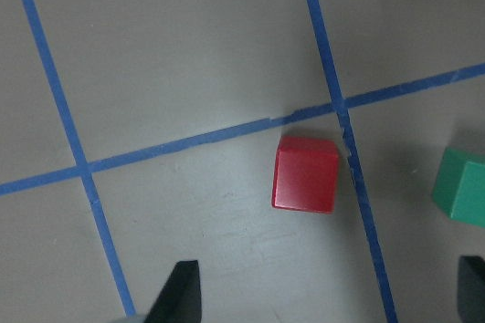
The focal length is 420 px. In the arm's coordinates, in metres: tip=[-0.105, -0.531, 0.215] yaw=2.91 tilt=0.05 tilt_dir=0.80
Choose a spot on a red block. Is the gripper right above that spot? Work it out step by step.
Red block: pixel (307, 161)
Going straight down, the gripper lands at: (314, 160)
Gap right in the image ≈ -0.005 m
Gap up in the image ≈ -0.001 m
Image right, in the arm's axes = (cos(yaw), sin(yaw)) = (cos(2.91), sin(2.91)) = (-0.973, 0.230)
Image up, in the arm's axes = (-sin(yaw), cos(yaw)) = (-0.230, -0.973)
Move = gap right * image right + gap up * image up = -0.005 * (-0.973, 0.230) + (-0.001) * (-0.230, -0.973) = (0.005, 0.000) m
Goal = tip + move = (-0.105, -0.531) + (0.005, 0.000) = (-0.100, -0.531) m
Length of the move = sqrt(0.005^2 + 0.000^2) = 0.005 m
Lined up (within 0.02 m)? 0.005 < 0.02, so yes
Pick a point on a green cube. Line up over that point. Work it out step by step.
Green cube: pixel (478, 191)
Going straight down, the gripper lands at: (314, 160)
Gap right in the image ≈ 0.129 m
Gap up in the image ≈ -0.027 m
Image right, in the arm's axes = (cos(yaw), sin(yaw)) = (cos(2.91), sin(2.91)) = (-0.973, 0.230)
Image up, in the arm's axes = (-sin(yaw), cos(yaw)) = (-0.230, -0.973)
Move = gap right * image right + gap up * image up = 0.129 * (-0.973, 0.230) + (-0.027) * (-0.230, -0.973) = (-0.119, 0.056) m
Goal = tip + move = (-0.105, -0.531) + (-0.119, 0.056) = (-0.224, -0.475) m
Length of the move = sqrt((-0.119)^2 + 0.056^2) = 0.132 m
Lined up to begin with (within 0.02 m)? 0.132 >= 0.02, so no
